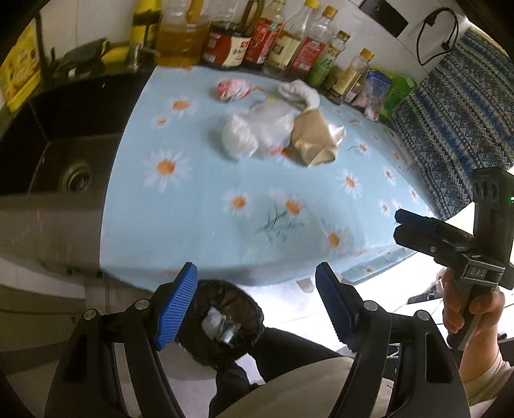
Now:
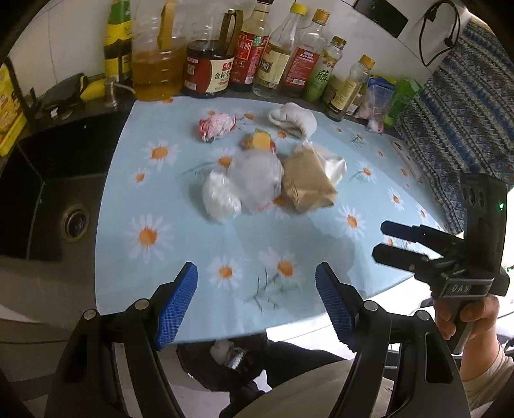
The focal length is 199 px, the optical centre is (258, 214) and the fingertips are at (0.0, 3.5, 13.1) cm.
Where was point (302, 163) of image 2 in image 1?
[310, 120]
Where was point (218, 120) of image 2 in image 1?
[237, 83]
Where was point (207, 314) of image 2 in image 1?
[219, 239]
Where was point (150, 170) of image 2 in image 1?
[171, 117]
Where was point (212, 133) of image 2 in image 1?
[230, 93]
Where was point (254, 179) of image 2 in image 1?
[269, 126]
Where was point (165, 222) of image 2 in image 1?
[184, 157]
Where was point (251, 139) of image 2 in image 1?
[264, 102]
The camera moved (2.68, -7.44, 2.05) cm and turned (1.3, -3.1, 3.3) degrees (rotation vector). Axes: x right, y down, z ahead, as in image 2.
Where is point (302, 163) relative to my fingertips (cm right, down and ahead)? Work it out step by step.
Same point in image 1: (310, 120)
Lens distortion: too large to triangulate
Depth ~ 24.1 cm
Right of the camera ~ 5.6 cm
Down from the camera ~ -6.5 cm
Offset = (right, down, depth) - fingertips = (5.6, -6.5, 24.1) - (0.0, 3.5, 13.1) = (5.6, -10.0, 11.0) cm
Is that point where the fingertips would close? no
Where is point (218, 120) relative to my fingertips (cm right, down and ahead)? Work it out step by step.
Same point in image 1: (237, 83)
Lens distortion: too large to triangulate
Depth ~ 27.2 cm
Right of the camera ~ -5.9 cm
Down from the camera ~ -14.2 cm
Offset = (right, down, depth) - fingertips = (-5.9, -14.2, 27.2) - (0.0, 3.5, 13.1) = (-5.9, -17.7, 14.1) cm
Is that point where the fingertips would close? no
